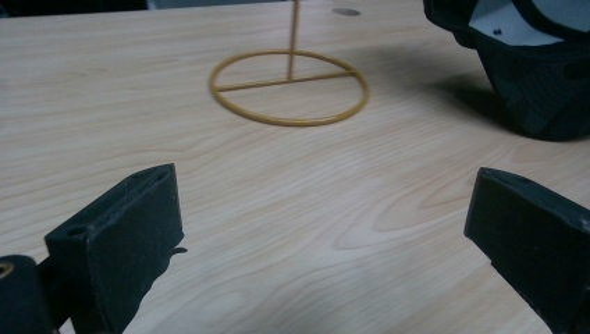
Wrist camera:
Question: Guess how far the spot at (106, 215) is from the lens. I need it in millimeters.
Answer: 62mm

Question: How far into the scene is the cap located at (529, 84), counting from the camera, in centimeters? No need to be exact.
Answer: 24cm

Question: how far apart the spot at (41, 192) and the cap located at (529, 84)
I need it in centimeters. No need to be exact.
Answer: 36cm

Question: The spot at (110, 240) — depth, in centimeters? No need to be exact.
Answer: 6cm

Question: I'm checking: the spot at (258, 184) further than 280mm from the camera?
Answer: no

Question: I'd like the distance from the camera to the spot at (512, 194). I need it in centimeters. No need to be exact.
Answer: 8cm

